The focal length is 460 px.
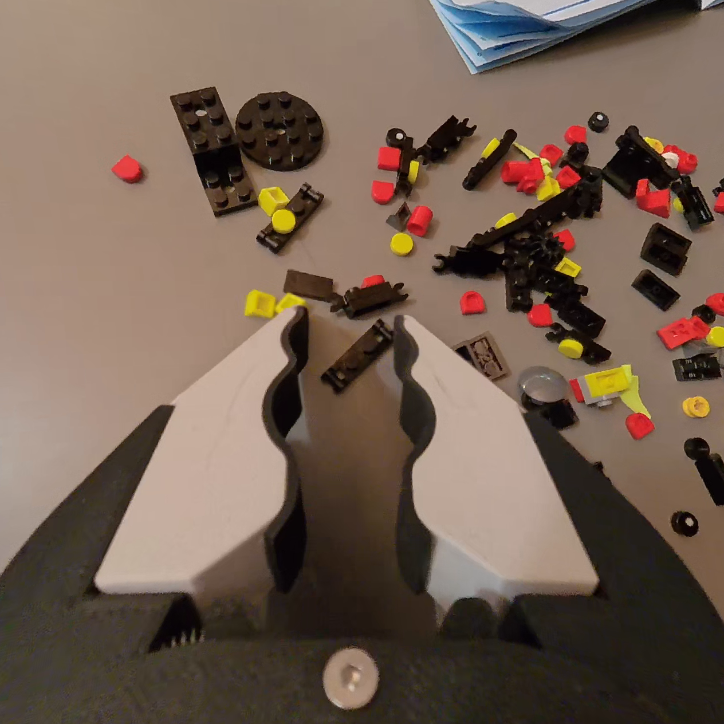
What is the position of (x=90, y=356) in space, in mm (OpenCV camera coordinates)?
(-85, -2, 144)

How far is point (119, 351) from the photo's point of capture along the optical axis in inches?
5.73

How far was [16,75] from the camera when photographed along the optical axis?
0.537ft

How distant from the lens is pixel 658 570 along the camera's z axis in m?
0.066

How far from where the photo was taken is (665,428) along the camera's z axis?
0.167 meters

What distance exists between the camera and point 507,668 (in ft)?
0.168

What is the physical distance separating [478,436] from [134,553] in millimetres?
61

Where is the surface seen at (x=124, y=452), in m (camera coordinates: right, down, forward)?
(-0.044, 0.017, 0.084)

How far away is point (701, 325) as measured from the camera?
176mm

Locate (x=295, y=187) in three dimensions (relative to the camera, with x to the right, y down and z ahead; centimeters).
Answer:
(-2.5, -6.4, 16.9)

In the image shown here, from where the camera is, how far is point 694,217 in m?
0.187

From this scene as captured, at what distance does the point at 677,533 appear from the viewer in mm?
157

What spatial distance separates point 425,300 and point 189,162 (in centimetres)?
9.8

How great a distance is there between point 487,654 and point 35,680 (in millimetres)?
52

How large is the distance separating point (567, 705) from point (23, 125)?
213mm

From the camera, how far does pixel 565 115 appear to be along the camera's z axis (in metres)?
0.196
